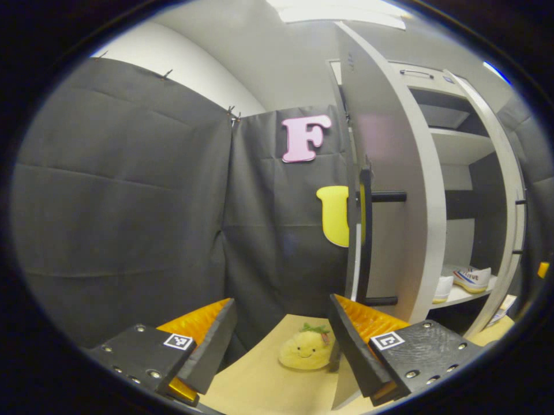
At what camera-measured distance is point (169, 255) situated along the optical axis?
64.1cm

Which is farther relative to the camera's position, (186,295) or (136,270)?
(186,295)

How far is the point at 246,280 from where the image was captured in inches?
34.60

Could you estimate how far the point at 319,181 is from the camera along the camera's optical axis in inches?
35.61

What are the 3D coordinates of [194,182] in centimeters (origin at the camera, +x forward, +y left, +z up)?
(82.2, 39.8, 13.8)

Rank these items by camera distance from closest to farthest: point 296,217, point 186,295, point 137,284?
point 137,284, point 186,295, point 296,217

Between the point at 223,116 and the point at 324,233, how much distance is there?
103.1cm

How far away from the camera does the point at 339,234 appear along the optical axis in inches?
31.76

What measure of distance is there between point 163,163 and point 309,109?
92.2 centimetres

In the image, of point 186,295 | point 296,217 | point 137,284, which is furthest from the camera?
point 296,217

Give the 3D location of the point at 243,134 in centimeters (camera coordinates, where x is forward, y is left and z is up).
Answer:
(109.0, 22.0, 53.3)

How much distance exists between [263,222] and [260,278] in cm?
32.9

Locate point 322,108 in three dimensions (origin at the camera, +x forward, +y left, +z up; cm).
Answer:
(98.7, -28.4, 71.9)

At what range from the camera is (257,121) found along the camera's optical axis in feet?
3.607

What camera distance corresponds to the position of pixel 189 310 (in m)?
0.635

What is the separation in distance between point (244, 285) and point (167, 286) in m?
0.409

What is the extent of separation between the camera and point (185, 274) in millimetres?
684

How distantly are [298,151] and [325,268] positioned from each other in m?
0.711

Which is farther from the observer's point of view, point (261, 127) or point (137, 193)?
point (261, 127)

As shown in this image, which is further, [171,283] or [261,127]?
[261,127]

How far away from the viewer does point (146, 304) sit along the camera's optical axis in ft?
1.548

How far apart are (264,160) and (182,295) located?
2.919 ft

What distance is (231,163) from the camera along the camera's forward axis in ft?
3.422
